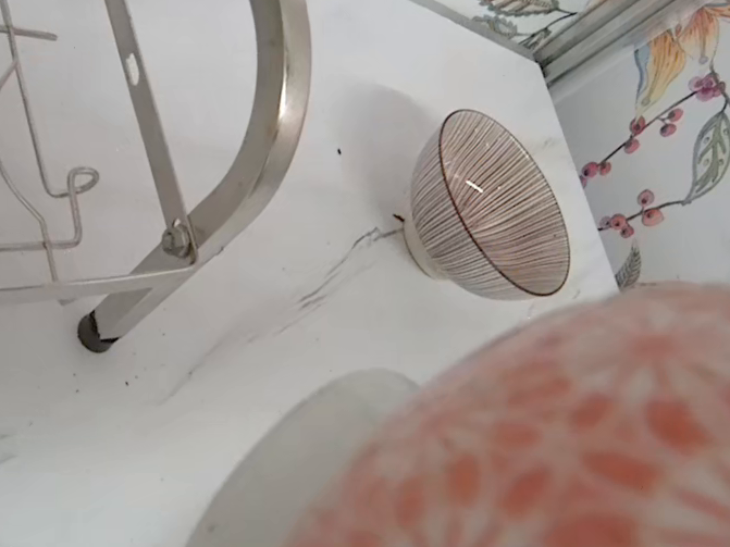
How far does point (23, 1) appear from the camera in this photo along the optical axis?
0.329 m

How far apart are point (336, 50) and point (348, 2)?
0.058 m

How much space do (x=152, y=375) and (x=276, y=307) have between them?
8.6 cm

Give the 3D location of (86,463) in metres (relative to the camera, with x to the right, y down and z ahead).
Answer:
(-0.109, 0.069, 0.268)

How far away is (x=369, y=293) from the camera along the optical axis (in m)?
0.431

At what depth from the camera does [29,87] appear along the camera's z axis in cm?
31.3

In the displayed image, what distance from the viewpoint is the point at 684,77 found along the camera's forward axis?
729mm

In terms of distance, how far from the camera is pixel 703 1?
2.380 ft

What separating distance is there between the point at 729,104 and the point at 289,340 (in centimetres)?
50.3

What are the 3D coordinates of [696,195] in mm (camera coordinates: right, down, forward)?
(277, -64, 710)

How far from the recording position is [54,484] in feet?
0.841

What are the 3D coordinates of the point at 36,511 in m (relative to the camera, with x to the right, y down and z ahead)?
(-0.120, 0.081, 0.248)

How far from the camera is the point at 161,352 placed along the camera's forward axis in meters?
0.313

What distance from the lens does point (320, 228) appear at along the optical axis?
42.3cm

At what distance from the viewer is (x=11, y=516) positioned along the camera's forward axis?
0.241m

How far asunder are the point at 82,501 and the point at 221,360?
9.4 centimetres

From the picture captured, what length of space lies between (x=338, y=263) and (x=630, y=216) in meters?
0.415
